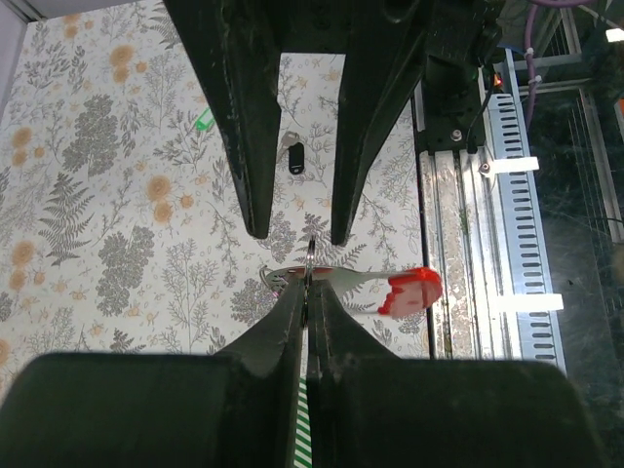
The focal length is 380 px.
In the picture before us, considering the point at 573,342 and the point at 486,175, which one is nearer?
the point at 573,342

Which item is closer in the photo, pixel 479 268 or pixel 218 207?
pixel 479 268

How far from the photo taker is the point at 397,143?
19.57 inches

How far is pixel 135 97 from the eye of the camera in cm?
61.4

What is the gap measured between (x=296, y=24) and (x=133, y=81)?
1.962 feet

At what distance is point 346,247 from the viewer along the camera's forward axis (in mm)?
472

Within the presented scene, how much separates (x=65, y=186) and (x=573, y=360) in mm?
722

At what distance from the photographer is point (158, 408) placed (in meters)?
0.030

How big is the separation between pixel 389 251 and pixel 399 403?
0.436 m

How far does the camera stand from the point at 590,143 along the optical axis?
0.446 m

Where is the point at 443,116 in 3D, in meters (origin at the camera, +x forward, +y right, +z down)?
(0.482, 0.164, -0.157)

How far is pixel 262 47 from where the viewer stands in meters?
0.127

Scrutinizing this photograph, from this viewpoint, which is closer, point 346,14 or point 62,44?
point 346,14

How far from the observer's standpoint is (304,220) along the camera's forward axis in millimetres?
493

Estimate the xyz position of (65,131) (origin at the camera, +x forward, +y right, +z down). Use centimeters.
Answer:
(62.6, -41.5, -18.0)

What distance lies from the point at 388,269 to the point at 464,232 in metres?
0.100

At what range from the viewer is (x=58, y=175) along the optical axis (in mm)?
601

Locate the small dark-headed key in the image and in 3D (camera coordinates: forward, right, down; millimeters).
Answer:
[294,158], at (516, -27, -110)
